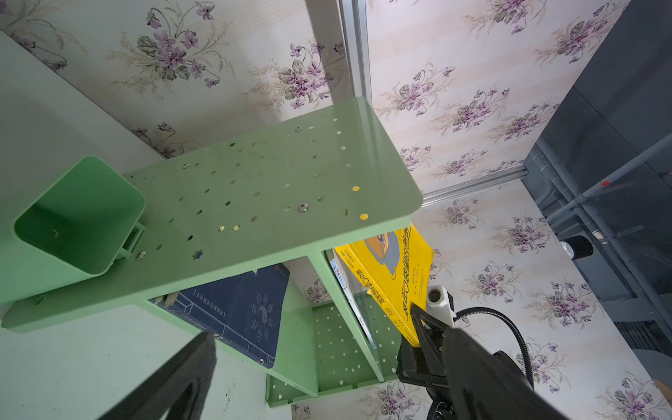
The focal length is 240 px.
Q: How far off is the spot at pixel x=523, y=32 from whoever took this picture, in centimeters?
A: The camera is 46.5 centimeters from the spot at pixel x=523, y=32.
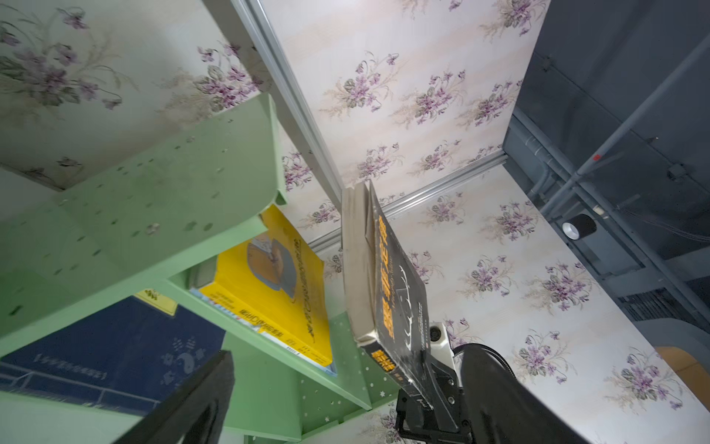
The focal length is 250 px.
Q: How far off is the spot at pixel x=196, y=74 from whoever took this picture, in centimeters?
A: The camera is 38.4 centimeters from the spot at pixel x=196, y=74.
